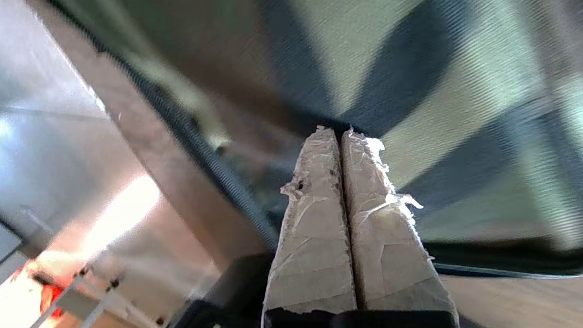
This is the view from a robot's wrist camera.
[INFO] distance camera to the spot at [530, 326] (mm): 445
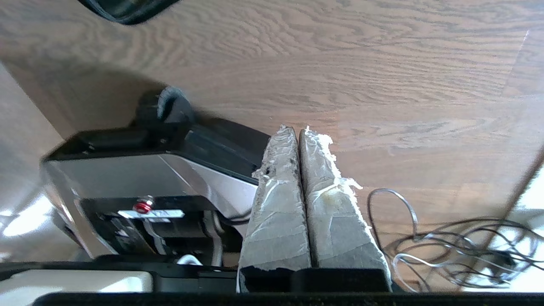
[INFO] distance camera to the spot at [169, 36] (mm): 531
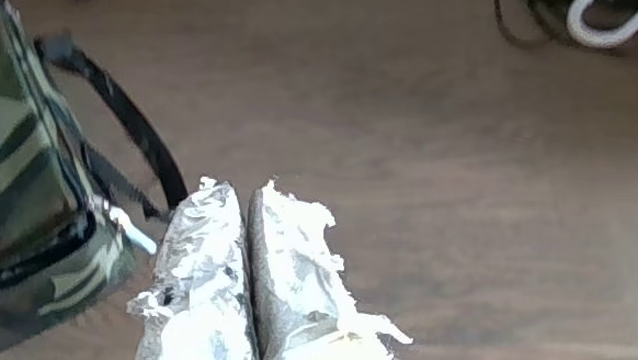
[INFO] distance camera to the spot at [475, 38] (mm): 889
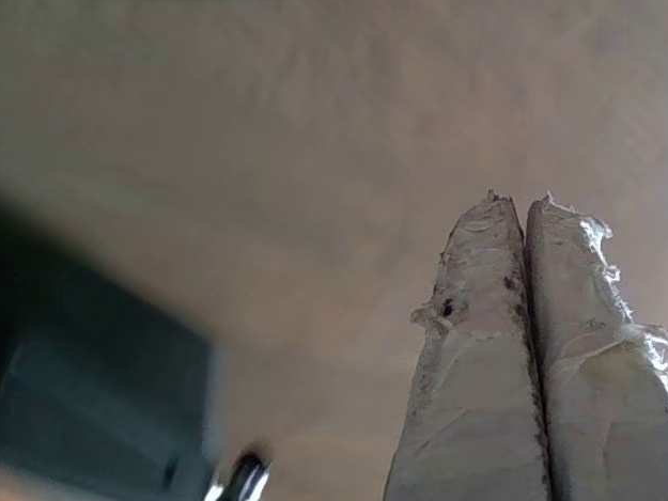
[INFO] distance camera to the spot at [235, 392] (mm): 729
